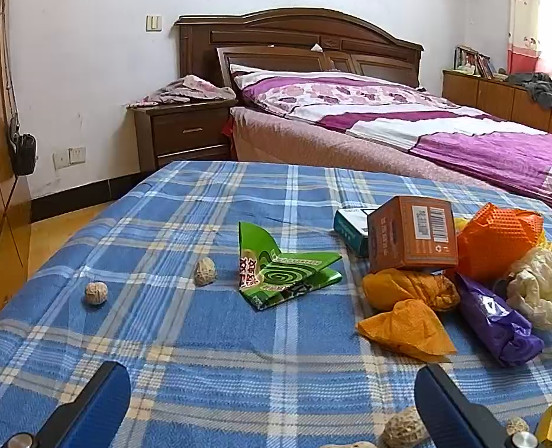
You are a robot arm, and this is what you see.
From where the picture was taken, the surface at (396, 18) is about 2.60 metres away.
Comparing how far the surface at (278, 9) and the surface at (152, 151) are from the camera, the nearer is the surface at (152, 151).
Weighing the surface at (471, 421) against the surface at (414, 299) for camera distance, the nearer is the surface at (471, 421).
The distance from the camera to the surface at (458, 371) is 0.17 metres.
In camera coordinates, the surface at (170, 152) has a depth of 1.66 metres.
